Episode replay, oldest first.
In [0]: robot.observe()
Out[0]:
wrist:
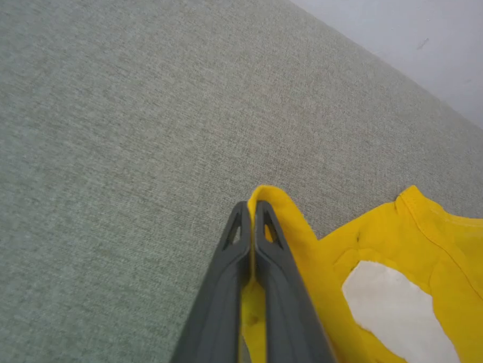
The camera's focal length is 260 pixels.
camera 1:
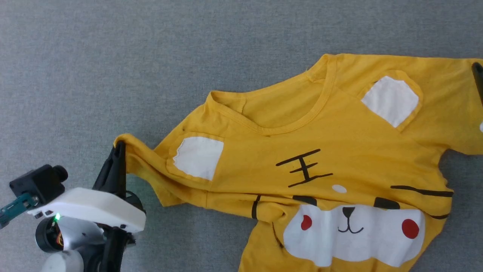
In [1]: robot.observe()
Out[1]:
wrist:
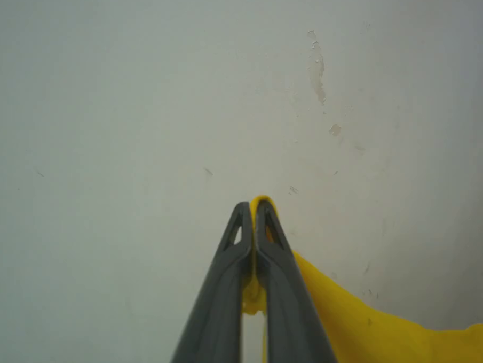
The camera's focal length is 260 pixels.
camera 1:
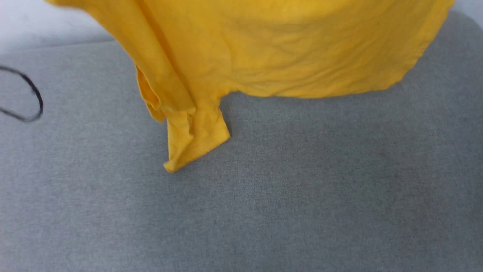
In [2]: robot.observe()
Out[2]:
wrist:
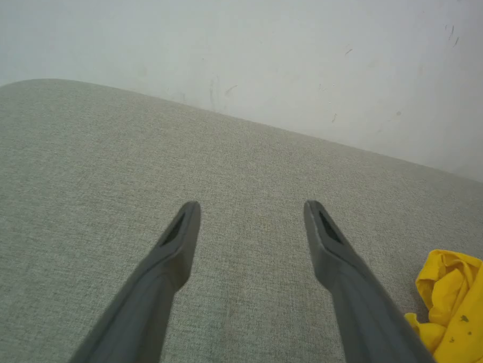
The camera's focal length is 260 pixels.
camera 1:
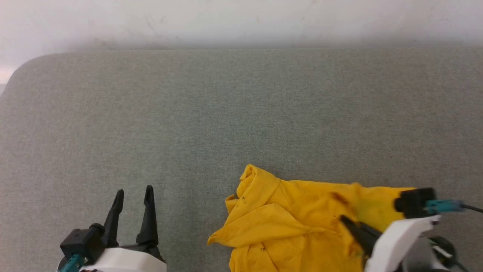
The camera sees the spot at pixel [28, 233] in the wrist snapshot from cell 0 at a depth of 11.7 centimeters.
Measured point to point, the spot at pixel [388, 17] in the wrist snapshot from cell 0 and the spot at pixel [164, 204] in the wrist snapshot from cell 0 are 43.1 centimeters apart.
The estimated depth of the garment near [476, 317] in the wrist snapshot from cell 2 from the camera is 16.1 centimeters.
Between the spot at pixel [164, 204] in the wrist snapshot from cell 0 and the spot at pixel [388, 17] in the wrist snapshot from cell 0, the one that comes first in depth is the spot at pixel [164, 204] in the wrist snapshot from cell 0.
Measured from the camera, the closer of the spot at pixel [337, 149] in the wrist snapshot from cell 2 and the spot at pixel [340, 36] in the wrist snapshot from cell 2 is the spot at pixel [337, 149] in the wrist snapshot from cell 2.
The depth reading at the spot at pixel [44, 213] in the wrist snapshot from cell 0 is 12.1 centimeters.
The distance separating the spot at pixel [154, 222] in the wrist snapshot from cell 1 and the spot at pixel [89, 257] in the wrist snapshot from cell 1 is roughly 9.6 centimeters.
